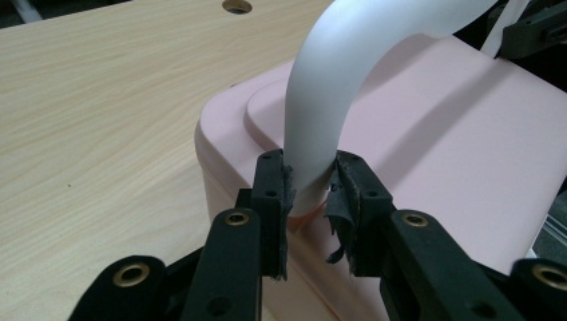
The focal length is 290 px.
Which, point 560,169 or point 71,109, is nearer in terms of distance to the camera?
point 560,169

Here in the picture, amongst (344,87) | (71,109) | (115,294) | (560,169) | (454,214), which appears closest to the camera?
(115,294)

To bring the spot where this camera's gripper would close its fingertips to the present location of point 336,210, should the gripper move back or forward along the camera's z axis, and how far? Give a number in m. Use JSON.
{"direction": "back", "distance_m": 0.029}

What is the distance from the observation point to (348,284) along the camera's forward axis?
0.098 m

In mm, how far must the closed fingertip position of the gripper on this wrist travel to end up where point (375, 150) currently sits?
58

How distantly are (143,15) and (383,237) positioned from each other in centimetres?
48.2

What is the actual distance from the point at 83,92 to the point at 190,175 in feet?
0.547

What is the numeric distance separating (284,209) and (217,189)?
92 millimetres

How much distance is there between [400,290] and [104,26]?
1.580ft

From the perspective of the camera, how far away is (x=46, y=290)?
0.702 ft

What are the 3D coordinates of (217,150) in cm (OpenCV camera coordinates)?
(-3.4, -0.5, 14.9)

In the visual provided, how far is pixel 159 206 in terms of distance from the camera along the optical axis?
0.265 m

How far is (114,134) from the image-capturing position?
0.985ft

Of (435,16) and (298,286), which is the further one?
(298,286)

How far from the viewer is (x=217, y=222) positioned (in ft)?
0.229

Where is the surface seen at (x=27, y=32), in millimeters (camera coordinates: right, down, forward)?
(-324, -162, 366)

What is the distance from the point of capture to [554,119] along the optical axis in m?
0.192

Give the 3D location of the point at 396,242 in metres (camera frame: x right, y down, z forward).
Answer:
(0.026, 0.019, 0.068)

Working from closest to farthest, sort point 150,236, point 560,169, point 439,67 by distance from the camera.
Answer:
point 560,169, point 439,67, point 150,236

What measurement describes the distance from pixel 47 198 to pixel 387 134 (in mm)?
284

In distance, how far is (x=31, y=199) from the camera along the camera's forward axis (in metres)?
0.249

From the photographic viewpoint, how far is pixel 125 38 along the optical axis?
39.1 centimetres

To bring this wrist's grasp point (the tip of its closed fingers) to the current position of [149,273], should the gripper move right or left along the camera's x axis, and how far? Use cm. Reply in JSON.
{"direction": "left", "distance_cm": 3.7}

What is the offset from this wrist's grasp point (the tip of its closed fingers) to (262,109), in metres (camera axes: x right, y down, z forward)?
(-0.021, -0.036, 0.047)

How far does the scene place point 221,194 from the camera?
0.163 m

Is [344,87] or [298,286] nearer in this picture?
[344,87]

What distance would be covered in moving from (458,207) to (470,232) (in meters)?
0.013
